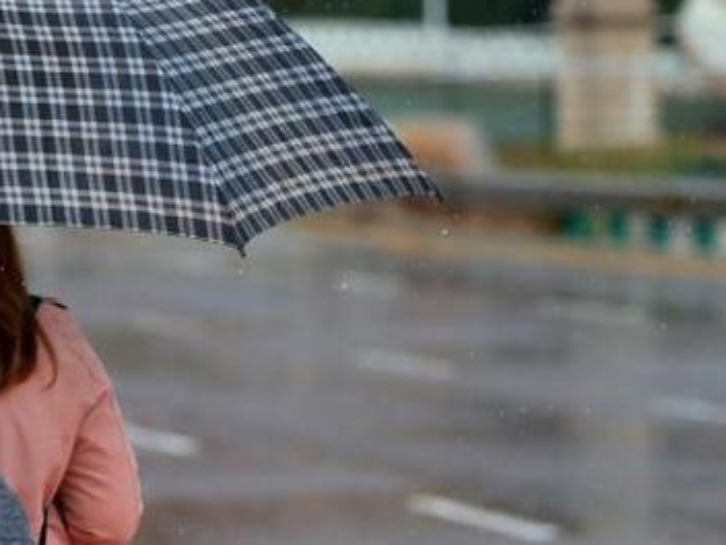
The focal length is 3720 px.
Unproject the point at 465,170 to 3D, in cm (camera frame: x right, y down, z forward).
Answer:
(102, -102, 3735)

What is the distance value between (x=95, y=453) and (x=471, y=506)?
9821 mm

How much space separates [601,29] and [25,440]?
41.2 m

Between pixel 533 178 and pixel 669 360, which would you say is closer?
pixel 669 360

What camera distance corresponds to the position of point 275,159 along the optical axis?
5.25 meters

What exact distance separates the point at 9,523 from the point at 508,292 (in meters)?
22.7

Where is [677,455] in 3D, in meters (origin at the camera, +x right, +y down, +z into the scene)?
(1.39, 0.81, 16.45)

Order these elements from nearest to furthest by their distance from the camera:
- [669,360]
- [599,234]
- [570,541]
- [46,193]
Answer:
[46,193], [570,541], [669,360], [599,234]

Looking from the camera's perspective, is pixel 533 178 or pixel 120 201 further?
pixel 533 178

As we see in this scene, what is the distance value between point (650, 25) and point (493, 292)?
19357 mm

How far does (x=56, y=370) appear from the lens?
16.2 ft

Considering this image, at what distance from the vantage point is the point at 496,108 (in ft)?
160

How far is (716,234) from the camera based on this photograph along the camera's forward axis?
3224cm

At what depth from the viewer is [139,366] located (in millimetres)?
21372

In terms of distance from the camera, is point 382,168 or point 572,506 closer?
point 382,168

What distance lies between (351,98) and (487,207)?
1169 inches

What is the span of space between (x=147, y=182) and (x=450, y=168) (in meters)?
32.4

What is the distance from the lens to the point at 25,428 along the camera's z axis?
491 centimetres

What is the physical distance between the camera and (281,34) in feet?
17.6

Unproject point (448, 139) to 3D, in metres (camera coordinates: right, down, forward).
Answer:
(0.89, -1.39, 38.78)

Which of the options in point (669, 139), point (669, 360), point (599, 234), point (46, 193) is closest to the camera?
point (46, 193)

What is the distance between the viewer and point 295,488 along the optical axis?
607 inches

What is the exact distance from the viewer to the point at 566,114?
143 feet
